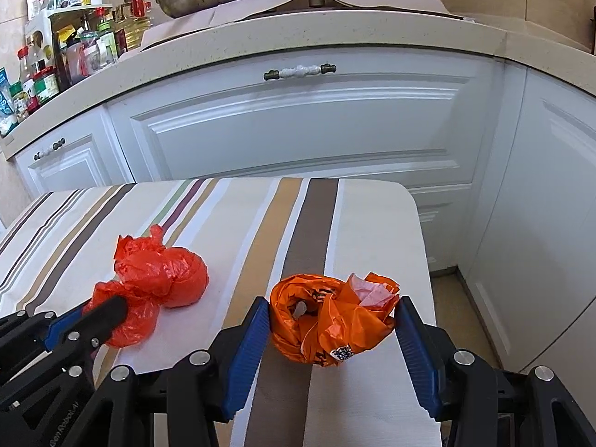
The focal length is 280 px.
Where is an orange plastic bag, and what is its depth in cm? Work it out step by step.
Pixel: (346, 318)
Endpoints: (271, 321), (393, 319)
Apparent span = sqrt((393 - 271)**2 + (321 - 319)**2) = 122 px
Real span ~ 5.1 cm
Depth = focal length * real span / apparent span = 280 * 5.1 / 122 = 11.7 cm
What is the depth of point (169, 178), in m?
0.516
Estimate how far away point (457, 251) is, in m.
0.799
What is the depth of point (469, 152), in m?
0.570
